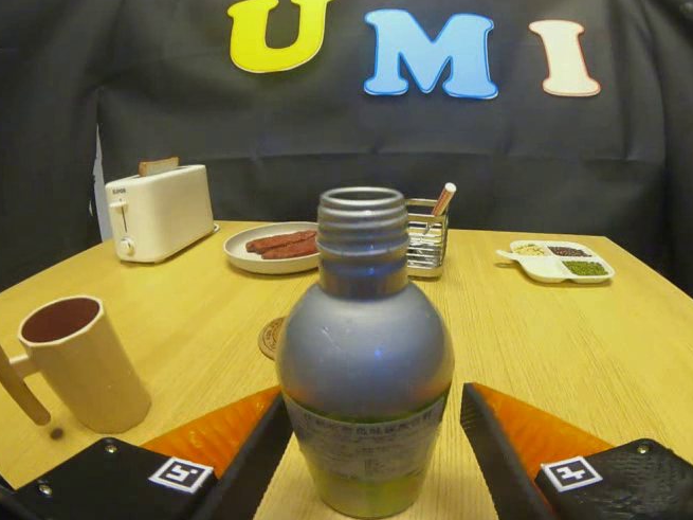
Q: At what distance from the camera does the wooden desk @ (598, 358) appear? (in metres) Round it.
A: 0.24 m
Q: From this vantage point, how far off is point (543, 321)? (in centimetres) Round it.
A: 32 cm
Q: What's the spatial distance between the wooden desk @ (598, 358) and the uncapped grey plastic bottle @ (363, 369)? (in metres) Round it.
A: 0.27 m
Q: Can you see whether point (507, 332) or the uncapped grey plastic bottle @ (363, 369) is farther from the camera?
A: point (507, 332)
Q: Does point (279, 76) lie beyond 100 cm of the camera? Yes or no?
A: no
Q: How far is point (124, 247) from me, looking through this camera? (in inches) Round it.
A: 21 in
